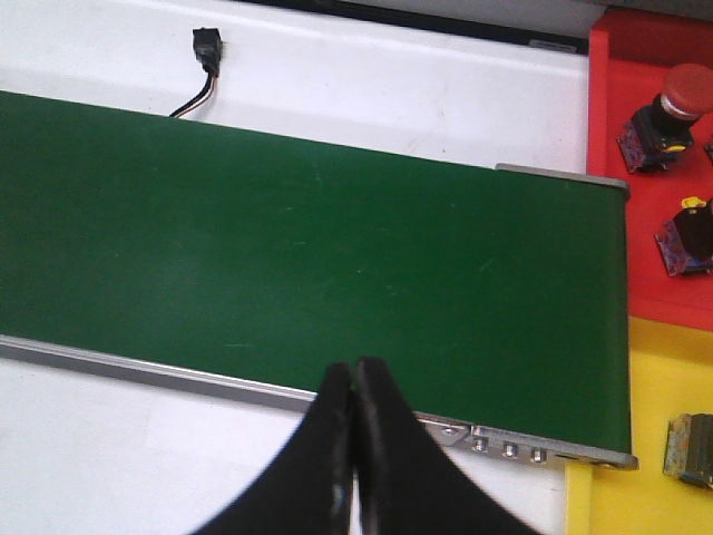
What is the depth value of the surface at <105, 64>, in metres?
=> 0.448 m
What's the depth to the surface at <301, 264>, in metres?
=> 0.299 m
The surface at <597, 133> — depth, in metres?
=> 0.384 m
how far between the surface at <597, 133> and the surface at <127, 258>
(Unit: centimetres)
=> 31.6 cm
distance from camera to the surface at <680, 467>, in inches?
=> 12.0 in
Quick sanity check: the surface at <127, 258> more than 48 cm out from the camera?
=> no
